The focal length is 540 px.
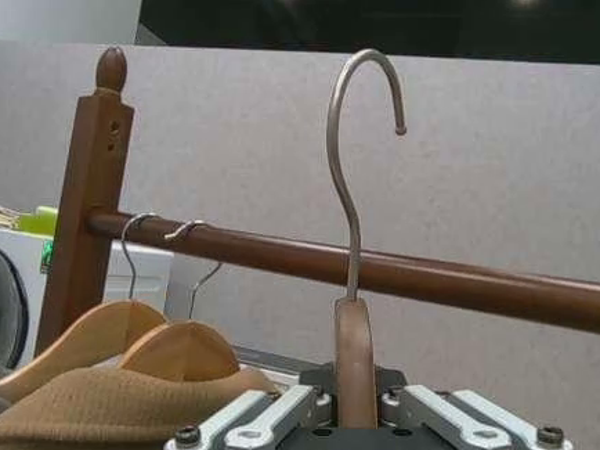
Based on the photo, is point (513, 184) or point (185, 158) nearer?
point (513, 184)

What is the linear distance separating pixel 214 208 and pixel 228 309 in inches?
15.88

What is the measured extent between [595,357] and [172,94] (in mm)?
1861

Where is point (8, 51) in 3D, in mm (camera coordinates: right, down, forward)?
(-1268, -753, 2466)

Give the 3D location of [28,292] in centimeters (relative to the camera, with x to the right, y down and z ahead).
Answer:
(-76.4, 19.2, 155.2)

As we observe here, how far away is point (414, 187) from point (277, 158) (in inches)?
21.20

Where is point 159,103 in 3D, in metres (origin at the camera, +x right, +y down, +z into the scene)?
(-0.577, -0.500, 2.305)

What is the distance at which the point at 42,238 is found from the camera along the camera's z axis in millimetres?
1506

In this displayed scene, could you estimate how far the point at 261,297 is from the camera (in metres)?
2.085

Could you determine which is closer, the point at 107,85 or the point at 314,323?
the point at 107,85

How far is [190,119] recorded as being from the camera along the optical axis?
7.392ft

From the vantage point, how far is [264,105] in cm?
215.2

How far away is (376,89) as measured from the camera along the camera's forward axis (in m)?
2.006

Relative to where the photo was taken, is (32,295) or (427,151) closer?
(32,295)

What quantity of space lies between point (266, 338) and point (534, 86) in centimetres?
131.3

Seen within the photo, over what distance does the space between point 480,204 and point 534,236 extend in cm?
20.7

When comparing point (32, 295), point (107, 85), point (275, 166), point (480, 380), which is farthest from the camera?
point (275, 166)

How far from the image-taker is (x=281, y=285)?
2.057 m

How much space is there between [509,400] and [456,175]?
78.9cm

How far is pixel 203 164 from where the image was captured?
7.273 feet

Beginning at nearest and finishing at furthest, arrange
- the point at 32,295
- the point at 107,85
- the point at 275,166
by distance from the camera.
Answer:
the point at 107,85 → the point at 32,295 → the point at 275,166

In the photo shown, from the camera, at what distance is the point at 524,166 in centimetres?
182.6

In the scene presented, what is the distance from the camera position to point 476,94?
1.901 meters
